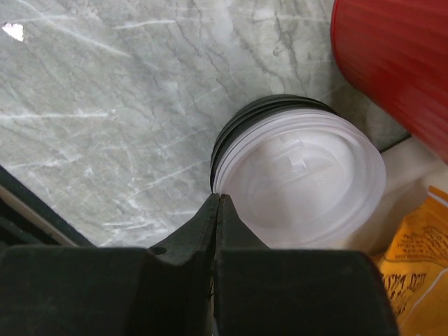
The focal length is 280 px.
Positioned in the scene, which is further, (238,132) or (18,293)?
(238,132)

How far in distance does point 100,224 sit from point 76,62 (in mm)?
133

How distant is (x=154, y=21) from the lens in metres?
0.140

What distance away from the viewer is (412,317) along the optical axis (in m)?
0.228

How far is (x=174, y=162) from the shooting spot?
19.5cm

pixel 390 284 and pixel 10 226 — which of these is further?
pixel 10 226

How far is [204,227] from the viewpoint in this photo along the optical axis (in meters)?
0.097

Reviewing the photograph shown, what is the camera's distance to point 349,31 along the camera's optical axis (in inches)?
5.19

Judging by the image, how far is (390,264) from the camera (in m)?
0.183

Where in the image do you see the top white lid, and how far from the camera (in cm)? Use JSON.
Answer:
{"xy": [301, 175], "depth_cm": 15.9}

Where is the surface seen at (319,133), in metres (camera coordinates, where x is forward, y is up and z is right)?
(0.145, 0.017, 0.048)

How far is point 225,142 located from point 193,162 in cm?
5.4

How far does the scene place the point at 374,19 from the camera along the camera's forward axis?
0.113m

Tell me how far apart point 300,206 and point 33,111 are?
17.1 centimetres

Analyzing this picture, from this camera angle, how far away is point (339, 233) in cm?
17.6

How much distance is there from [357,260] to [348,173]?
0.140 m

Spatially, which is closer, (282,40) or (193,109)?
(282,40)

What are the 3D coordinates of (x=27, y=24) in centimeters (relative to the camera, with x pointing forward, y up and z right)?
(13.6, 7.1, -10.0)
